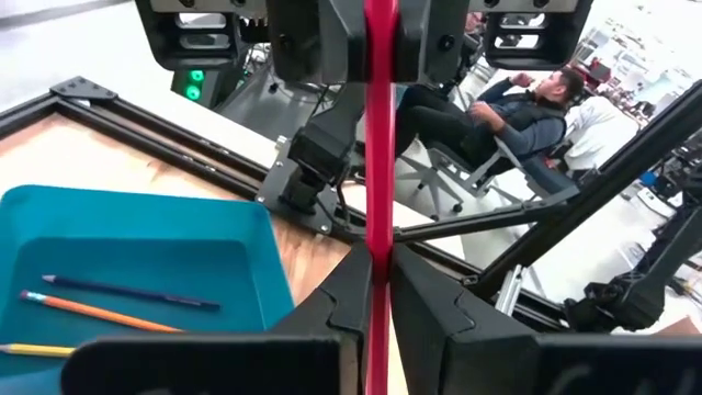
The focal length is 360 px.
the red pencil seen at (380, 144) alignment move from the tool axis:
left: 0 centimeters, up: 4 centimeters
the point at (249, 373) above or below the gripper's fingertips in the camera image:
below
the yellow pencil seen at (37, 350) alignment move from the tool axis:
left: 28 centimeters, down: 17 centimeters
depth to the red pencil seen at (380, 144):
9 centimeters
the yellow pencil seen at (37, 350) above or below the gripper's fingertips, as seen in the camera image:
below
